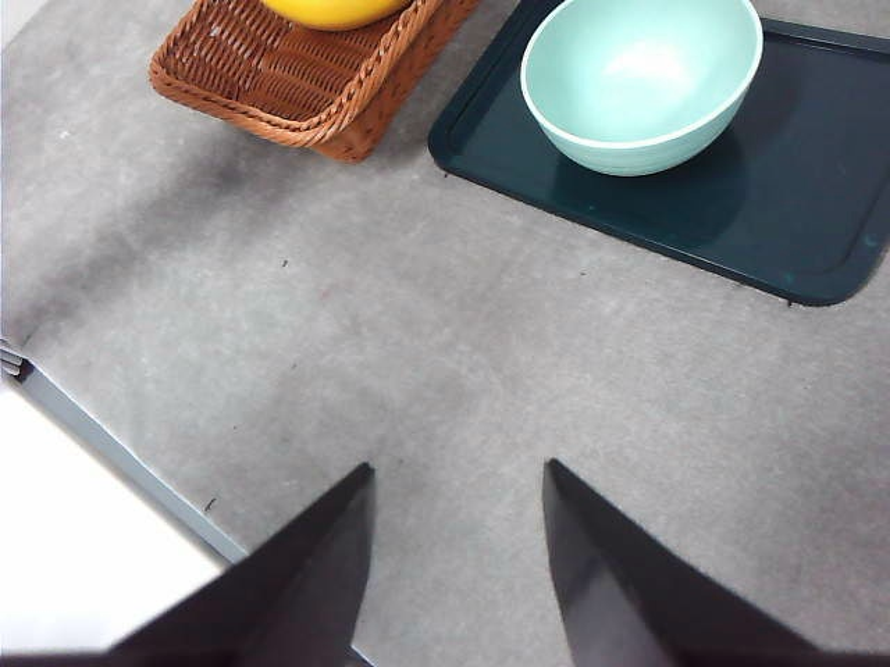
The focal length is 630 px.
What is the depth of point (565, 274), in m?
0.353
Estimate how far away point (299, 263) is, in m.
0.415
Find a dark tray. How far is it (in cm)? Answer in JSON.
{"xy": [780, 209], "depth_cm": 32.6}
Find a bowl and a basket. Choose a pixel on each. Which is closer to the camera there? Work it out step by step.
Bowl: pixel (634, 84), depth: about 37.7 cm
Basket: pixel (301, 86), depth: about 47.1 cm
Comparison: 37.7 < 47.1
Answer: bowl
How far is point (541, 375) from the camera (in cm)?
33.3
